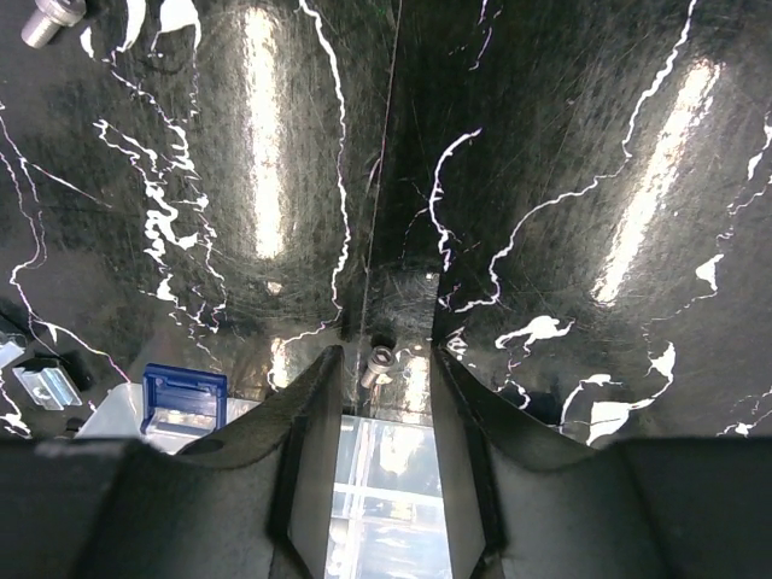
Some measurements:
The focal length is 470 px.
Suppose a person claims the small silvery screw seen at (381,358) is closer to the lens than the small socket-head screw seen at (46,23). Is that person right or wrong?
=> wrong
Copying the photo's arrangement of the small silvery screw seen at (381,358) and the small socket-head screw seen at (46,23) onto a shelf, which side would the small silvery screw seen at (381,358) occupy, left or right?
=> right
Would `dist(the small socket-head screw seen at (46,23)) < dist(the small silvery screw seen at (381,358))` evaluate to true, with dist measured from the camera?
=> yes
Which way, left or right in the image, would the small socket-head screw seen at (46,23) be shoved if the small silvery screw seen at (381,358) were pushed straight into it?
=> left
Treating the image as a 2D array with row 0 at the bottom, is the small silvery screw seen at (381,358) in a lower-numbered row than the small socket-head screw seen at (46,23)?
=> yes
